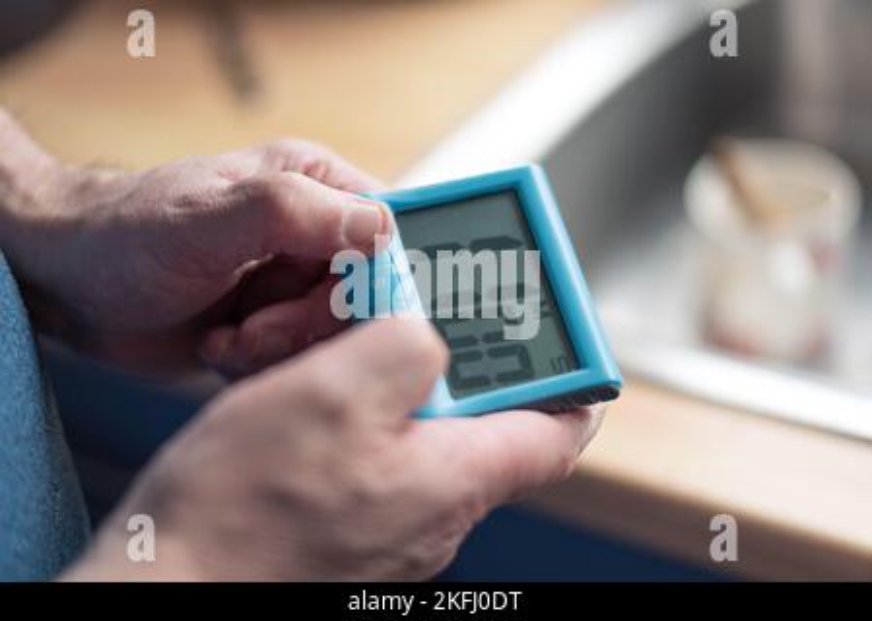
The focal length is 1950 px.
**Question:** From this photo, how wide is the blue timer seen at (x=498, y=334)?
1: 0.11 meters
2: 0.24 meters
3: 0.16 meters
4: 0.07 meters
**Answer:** 4

